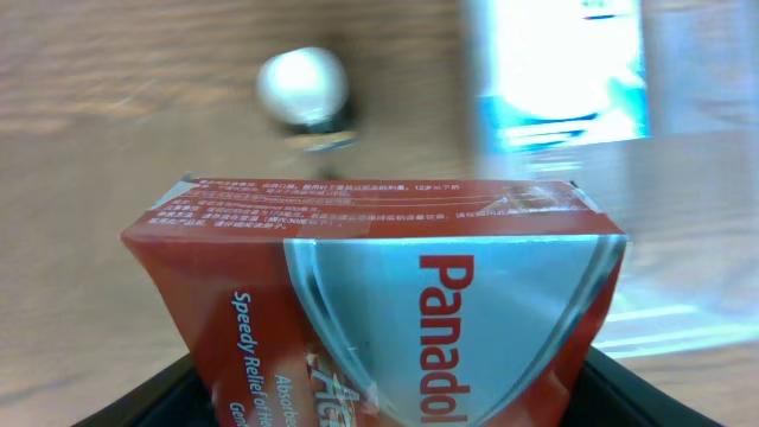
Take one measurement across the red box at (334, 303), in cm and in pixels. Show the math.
Real size ≈ 6.8 cm
Edge pixels: (166, 302), (608, 306)
Size in pixels = √((608 - 166)² + (306 - 302)²) = 442 px
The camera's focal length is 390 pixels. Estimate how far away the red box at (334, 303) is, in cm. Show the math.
Depth = focal length × real size / size in pixels = 390 × 6.8 / 442 = 6.0 cm
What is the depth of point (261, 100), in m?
0.283
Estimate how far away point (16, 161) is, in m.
0.278
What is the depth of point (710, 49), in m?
0.292
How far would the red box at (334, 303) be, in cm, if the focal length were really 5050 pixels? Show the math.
Depth = focal length × real size / size in pixels = 5050 × 6.8 / 442 = 77.7 cm
